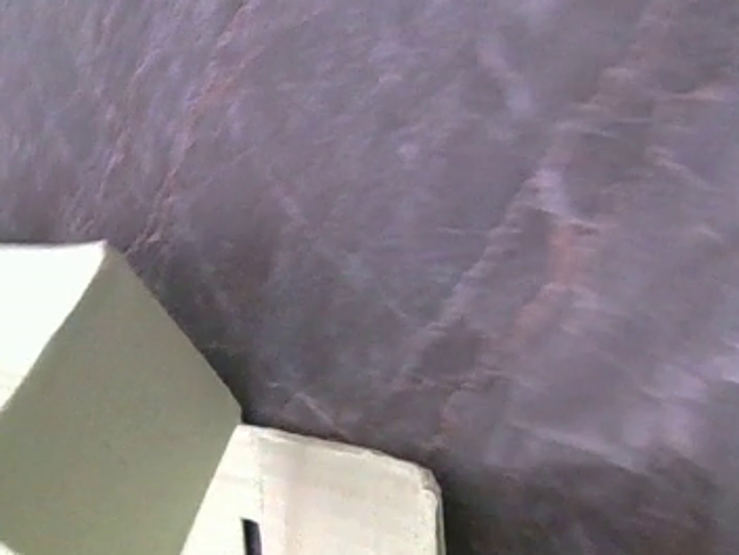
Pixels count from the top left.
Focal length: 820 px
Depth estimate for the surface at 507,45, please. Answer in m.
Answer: 0.104 metres
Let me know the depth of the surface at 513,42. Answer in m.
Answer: 0.104 metres
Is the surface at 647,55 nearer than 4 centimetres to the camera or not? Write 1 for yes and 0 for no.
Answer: 0
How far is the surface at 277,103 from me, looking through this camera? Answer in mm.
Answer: 135 millimetres
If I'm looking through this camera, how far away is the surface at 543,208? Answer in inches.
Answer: 4.0 inches
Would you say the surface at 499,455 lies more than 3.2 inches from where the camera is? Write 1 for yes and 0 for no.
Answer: 1
